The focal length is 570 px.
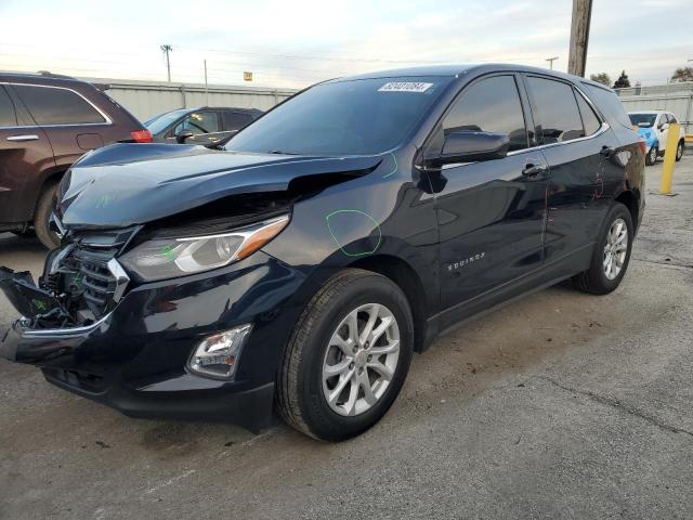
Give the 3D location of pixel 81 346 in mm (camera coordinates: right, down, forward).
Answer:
(-1010, 328, 2176)

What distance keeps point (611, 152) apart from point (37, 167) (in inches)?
208

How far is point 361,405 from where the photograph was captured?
268 centimetres

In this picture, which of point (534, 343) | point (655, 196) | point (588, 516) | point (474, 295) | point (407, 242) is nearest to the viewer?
point (588, 516)

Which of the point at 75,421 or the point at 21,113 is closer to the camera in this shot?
the point at 75,421

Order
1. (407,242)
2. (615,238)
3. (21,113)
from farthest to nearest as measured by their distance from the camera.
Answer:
(21,113)
(615,238)
(407,242)

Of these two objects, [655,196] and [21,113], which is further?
[655,196]

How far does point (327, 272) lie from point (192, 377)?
69cm

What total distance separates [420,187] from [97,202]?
58.8 inches

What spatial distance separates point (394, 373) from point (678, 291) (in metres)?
3.39

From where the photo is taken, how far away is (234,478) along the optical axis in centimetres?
242

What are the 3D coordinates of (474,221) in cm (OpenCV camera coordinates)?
(70, -21, 312)

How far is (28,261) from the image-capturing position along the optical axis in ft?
19.6

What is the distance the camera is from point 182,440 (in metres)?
2.71

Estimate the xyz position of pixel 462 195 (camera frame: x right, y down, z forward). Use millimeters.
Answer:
(621, -343, 3041)

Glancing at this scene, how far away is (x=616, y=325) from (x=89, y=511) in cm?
360

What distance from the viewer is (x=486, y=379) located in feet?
10.9

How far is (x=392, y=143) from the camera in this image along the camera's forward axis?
289cm

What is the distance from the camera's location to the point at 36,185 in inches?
224

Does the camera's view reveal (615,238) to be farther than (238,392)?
Yes

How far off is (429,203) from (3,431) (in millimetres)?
2376

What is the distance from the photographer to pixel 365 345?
104 inches

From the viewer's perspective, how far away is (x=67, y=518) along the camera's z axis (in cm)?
218
